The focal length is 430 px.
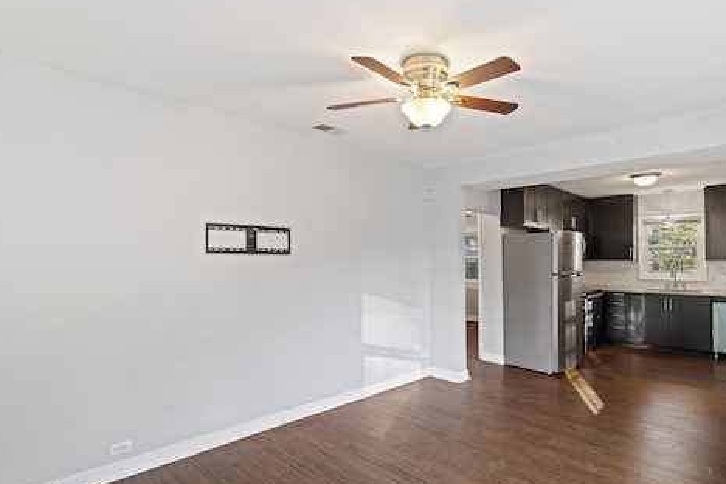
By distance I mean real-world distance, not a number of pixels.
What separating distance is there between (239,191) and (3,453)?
214cm

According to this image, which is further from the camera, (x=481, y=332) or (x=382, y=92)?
(x=481, y=332)

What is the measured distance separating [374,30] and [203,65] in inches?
44.2

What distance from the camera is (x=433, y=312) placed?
5.12 metres

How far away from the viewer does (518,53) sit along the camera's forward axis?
2.36m

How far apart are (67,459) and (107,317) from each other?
88 centimetres

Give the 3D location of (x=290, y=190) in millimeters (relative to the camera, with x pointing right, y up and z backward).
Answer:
(-608, 446, -3940)

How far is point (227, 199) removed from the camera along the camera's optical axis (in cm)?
355

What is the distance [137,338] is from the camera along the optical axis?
3081 mm

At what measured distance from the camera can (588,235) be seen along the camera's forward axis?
22.5 ft

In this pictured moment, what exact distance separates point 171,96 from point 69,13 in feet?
3.35

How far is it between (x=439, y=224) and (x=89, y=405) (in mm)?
3658

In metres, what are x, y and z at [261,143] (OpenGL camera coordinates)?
(-0.81, 0.80, -3.76)

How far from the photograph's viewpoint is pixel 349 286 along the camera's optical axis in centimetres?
436

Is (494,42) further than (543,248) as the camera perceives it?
No

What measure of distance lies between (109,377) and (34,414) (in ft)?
1.29

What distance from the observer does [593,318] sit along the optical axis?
6.10m

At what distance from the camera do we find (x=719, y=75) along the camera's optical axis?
247cm

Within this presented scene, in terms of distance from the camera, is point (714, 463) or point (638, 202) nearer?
point (714, 463)

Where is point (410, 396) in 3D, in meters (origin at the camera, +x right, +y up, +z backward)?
(0.50, -1.60, -4.40)

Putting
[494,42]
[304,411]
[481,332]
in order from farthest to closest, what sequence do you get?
[481,332]
[304,411]
[494,42]

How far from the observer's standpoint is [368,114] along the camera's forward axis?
3.40 metres

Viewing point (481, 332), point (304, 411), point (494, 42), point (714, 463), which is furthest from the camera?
point (481, 332)
